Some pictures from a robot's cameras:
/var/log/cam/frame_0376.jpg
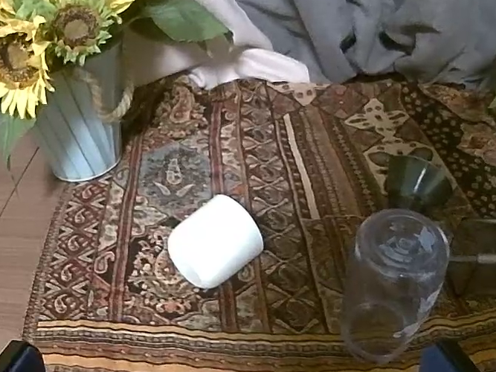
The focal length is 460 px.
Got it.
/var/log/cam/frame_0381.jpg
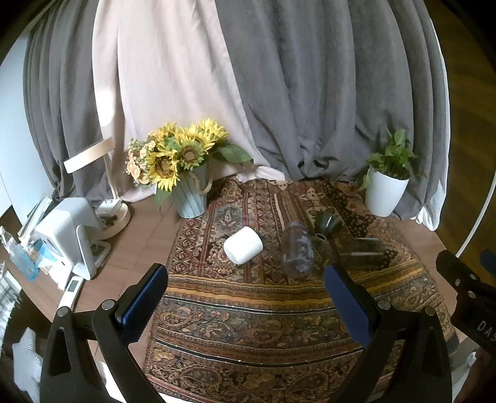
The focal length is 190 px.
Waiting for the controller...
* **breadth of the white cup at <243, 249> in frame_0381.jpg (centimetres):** 8.1
